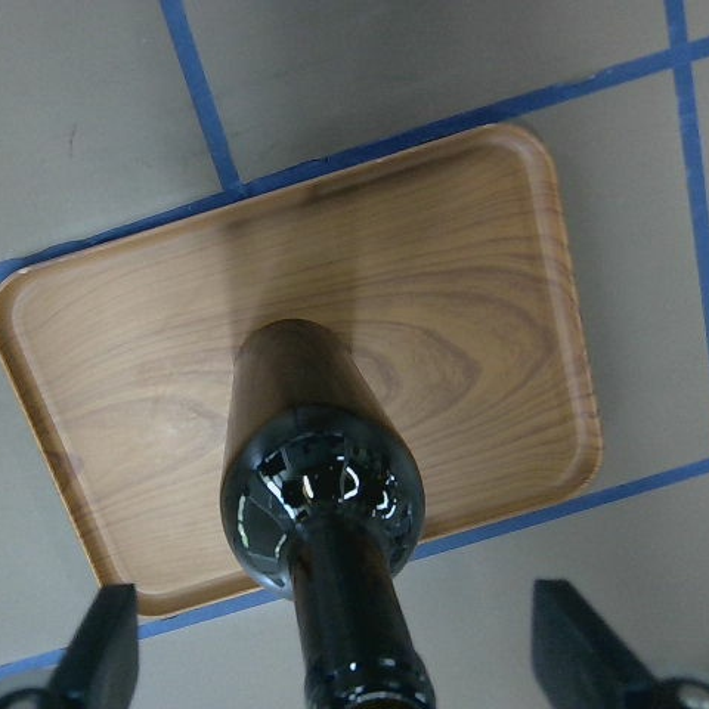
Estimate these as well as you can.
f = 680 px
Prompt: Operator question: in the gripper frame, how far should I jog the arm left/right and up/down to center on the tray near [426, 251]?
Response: Right 6.7 cm / up 9.0 cm

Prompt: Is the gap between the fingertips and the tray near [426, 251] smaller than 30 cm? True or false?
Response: True

